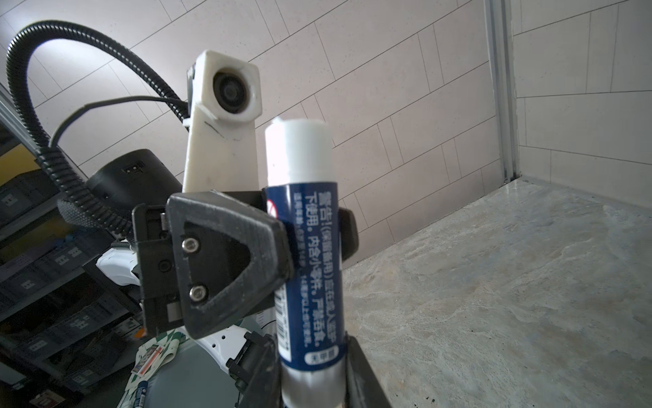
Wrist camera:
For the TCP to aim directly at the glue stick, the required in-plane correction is 0.3 cm to the left and 6.4 cm up.
